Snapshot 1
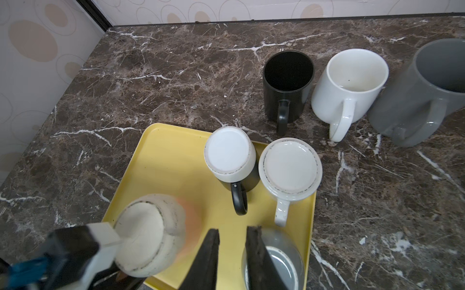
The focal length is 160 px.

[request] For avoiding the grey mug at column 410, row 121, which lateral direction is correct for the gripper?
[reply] left
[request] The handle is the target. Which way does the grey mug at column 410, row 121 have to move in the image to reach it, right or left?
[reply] left
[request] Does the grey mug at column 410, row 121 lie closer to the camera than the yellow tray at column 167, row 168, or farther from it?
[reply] closer
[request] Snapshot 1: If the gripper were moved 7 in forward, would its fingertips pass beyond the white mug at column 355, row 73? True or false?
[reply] false
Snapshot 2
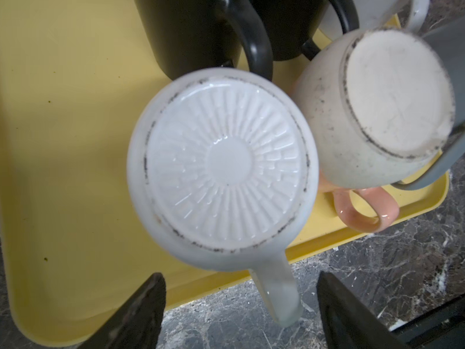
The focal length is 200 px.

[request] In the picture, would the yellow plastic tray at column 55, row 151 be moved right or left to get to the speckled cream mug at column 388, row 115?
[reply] right
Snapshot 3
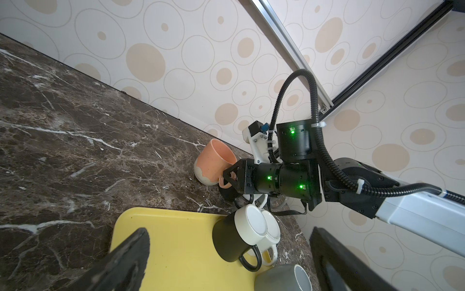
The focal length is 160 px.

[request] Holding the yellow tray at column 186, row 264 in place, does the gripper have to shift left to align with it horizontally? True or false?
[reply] true
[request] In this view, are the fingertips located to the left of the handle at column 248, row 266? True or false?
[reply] true
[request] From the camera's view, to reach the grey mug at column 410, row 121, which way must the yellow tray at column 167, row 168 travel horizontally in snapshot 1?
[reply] right
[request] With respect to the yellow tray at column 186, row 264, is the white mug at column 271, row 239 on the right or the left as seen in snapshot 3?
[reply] right
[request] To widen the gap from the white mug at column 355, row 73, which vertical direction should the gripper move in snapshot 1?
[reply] down
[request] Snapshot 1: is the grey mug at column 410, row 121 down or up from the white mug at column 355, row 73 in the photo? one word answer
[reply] down
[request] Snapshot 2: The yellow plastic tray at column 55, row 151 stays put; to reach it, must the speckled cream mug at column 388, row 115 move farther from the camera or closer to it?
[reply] farther
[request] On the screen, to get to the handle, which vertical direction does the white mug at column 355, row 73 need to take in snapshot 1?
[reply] down
